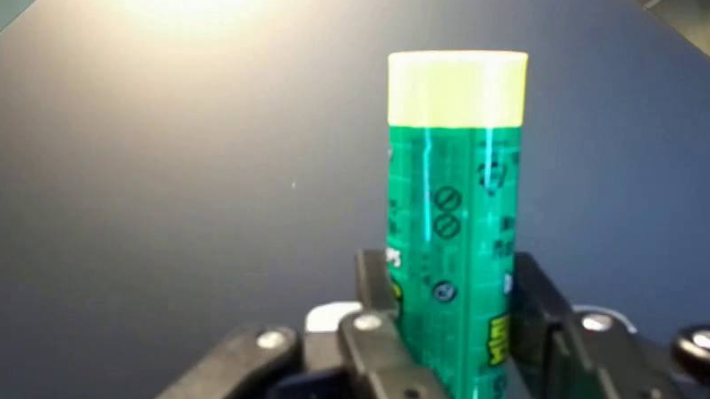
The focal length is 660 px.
Question: Can you tell me whether the spot at [436, 174] or the spot at [697, 305] is closer to the camera?
Answer: The spot at [436, 174]

Question: what is distance between the green glue stick located at [457, 241] and the spot at [680, 178]
[millimeters]
Answer: 290 mm

Question: I'm trying to tell which is farther from the camera, the green glue stick located at [457, 241] or the spot at [680, 178].
Answer: The spot at [680, 178]

Question: how far away is the spot at [353, 152] from the camera in this shot
[millimeters]
Answer: 391 mm

Question: Please report the distance between the lens and the spot at [44, 34]. [millimeters]
Answer: 414 mm

Question: How far does the camera sit from the spot at [200, 108] (millimeters)?
Answer: 399 mm

